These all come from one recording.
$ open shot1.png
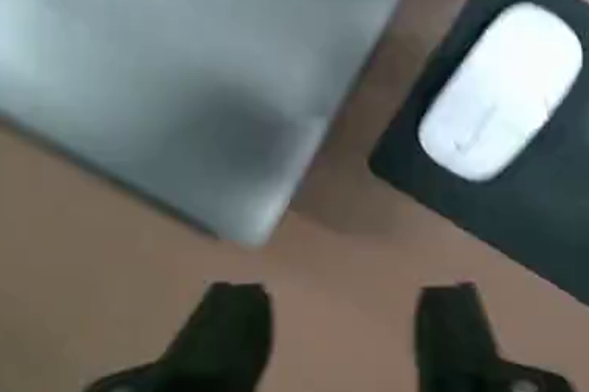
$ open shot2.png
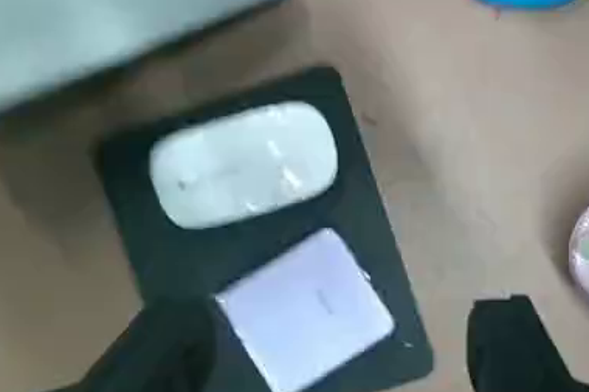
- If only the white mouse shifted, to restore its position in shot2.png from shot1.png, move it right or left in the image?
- left
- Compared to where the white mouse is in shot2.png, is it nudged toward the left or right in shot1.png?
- right
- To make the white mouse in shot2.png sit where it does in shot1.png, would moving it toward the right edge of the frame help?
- yes
